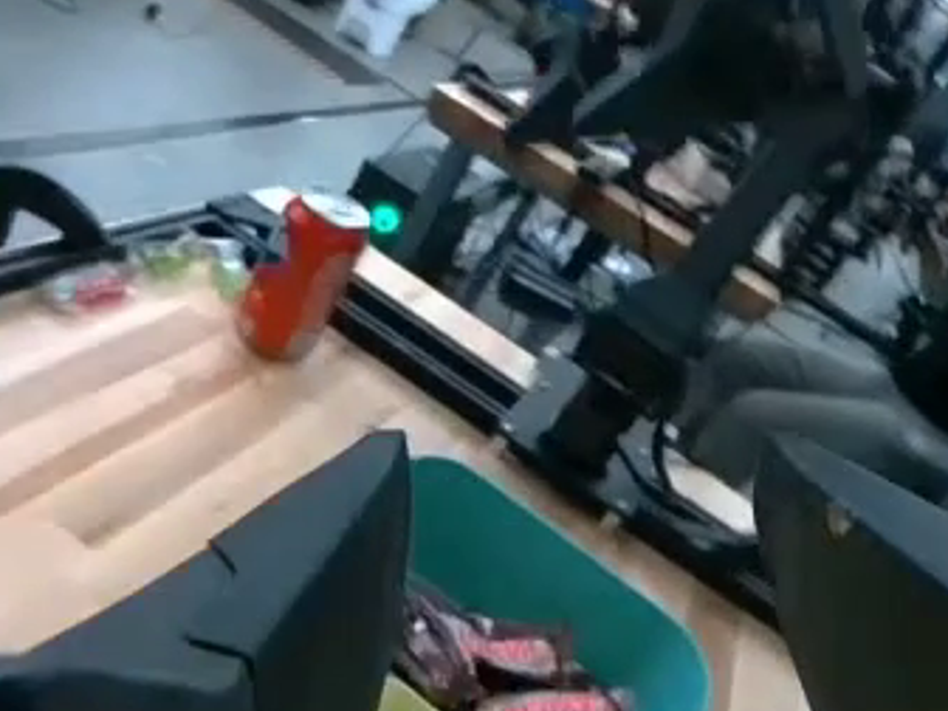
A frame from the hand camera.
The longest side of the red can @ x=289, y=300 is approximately 0.128 m.
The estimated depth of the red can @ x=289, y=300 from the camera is 0.662 m.
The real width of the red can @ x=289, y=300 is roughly 0.057 m.
